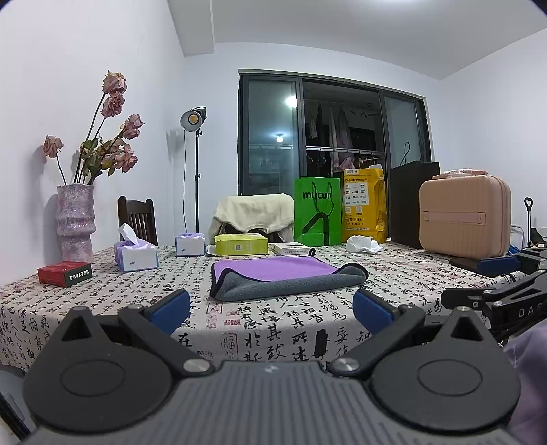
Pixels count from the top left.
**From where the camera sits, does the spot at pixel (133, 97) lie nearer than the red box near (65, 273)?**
no

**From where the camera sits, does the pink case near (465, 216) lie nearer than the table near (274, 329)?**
no

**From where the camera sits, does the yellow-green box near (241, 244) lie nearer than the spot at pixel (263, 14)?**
yes

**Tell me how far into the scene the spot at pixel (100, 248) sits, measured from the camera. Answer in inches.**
It's roughly 35.1 inches from the lens.

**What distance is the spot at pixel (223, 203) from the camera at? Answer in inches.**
Somewhere near 69.3 inches.

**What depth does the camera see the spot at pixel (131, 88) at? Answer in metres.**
Approximately 1.089 metres.

